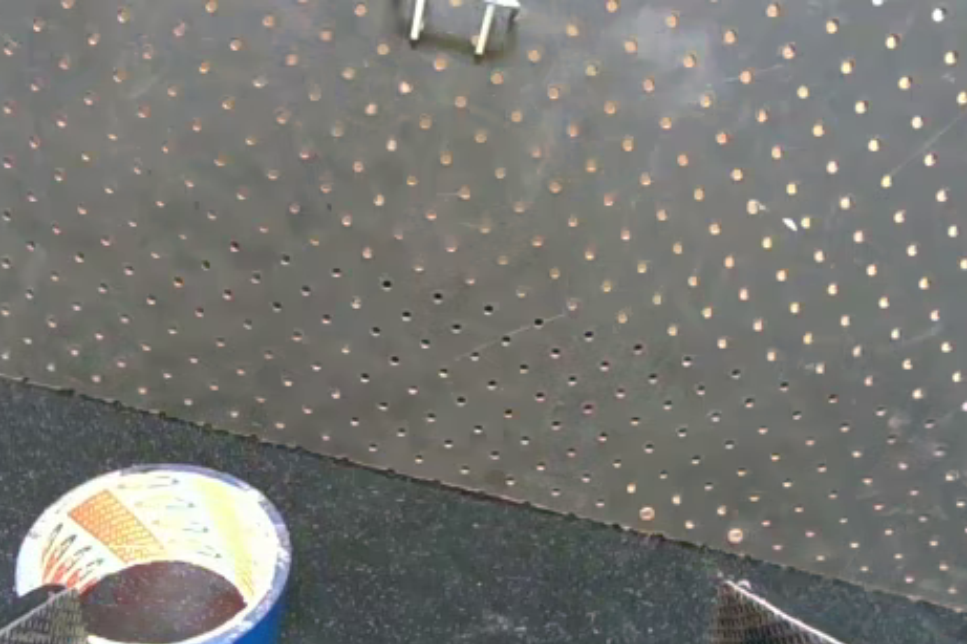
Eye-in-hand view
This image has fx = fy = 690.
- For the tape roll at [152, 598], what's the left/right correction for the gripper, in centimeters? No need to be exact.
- left: 10 cm
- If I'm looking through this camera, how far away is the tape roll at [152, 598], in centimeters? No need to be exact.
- 28 cm
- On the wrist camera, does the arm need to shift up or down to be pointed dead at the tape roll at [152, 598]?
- down
